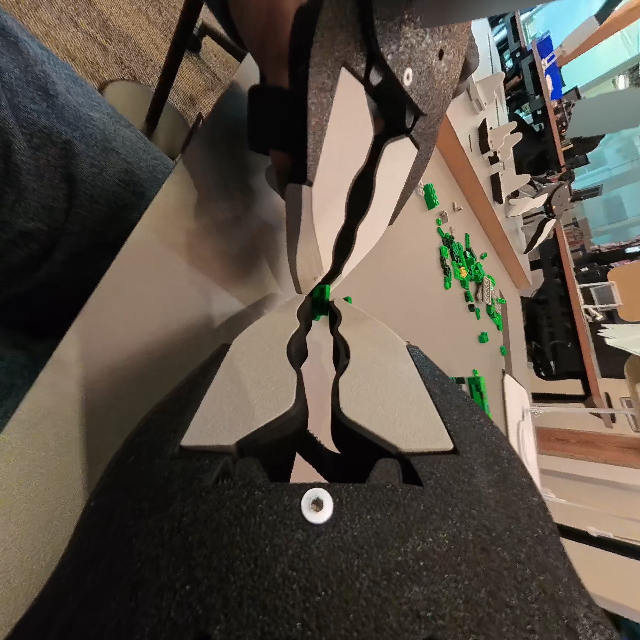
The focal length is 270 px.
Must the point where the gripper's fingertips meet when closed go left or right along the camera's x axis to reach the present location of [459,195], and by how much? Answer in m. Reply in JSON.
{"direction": "right", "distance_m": 0.245}

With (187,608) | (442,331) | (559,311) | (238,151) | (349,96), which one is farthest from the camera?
(559,311)

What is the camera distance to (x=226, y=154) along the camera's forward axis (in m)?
0.156

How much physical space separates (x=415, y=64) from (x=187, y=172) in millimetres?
115

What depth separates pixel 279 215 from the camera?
17.7 centimetres

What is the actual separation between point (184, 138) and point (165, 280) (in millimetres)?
974

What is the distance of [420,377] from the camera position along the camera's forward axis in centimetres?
8.2

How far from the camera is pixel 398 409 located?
0.236ft

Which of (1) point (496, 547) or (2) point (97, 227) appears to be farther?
(2) point (97, 227)

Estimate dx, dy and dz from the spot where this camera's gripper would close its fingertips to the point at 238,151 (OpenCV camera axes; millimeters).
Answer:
(-49, -92, 19)

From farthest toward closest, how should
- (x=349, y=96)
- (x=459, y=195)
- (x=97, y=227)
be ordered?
(x=459, y=195), (x=97, y=227), (x=349, y=96)

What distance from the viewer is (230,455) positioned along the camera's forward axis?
0.062 meters

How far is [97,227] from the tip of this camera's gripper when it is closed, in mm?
173

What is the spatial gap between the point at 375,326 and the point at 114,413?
10.5 cm

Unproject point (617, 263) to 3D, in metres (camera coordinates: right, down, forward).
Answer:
(2.960, -0.558, 2.668)

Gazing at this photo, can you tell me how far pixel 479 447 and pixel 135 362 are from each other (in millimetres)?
123

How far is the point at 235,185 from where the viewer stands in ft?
0.516

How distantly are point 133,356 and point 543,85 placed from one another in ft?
11.955

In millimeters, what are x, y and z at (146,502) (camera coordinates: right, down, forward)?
(-34, 36, 53)

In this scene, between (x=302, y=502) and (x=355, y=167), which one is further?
(x=355, y=167)

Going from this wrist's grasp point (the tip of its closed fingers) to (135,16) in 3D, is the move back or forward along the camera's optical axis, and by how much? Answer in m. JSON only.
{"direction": "forward", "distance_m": 0.662}

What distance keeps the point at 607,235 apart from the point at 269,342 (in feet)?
17.447

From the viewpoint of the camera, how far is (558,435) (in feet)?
6.465

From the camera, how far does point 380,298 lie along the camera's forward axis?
0.245 metres

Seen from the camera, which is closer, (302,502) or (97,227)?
(302,502)

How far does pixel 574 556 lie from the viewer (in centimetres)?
255.5

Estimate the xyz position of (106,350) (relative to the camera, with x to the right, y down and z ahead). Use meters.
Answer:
(-0.082, 0.012, 0.104)
